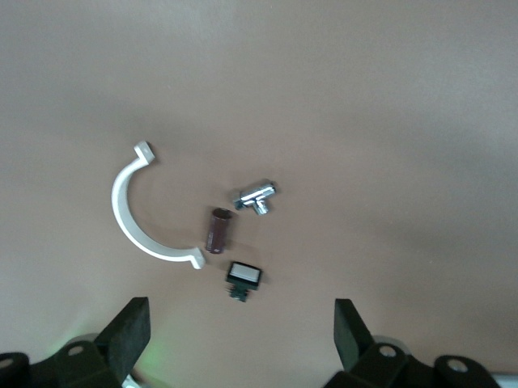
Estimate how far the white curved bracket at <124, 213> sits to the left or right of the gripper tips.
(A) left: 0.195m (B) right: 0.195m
(A) left: 0.195m

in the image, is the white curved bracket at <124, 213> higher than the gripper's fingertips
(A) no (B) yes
(B) yes

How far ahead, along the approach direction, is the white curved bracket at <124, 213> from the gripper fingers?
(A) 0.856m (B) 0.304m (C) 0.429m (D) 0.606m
(B) 0.304m

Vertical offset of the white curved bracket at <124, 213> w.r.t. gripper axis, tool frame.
Up: 0.011m.

